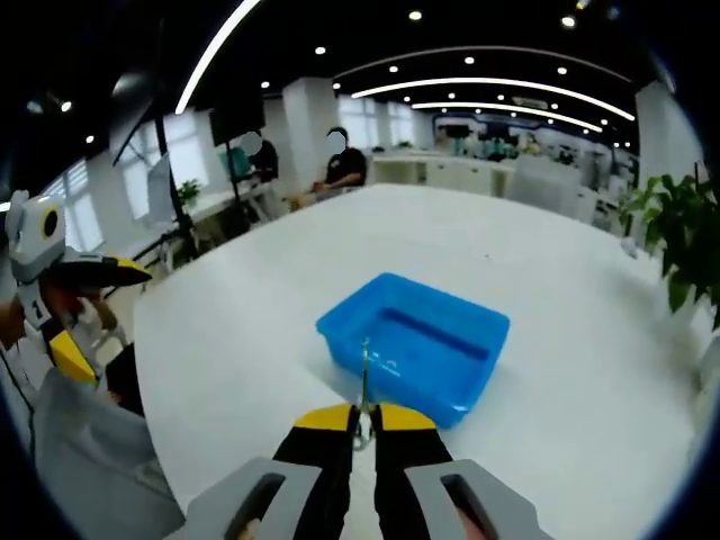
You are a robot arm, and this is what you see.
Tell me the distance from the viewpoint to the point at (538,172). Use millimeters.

933 mm

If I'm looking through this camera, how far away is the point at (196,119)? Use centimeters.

234.7 cm

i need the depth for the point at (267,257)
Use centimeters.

52.6 cm

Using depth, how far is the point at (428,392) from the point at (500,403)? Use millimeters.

98 mm

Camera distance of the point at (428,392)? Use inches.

6.4 in

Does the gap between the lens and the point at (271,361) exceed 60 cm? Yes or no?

No

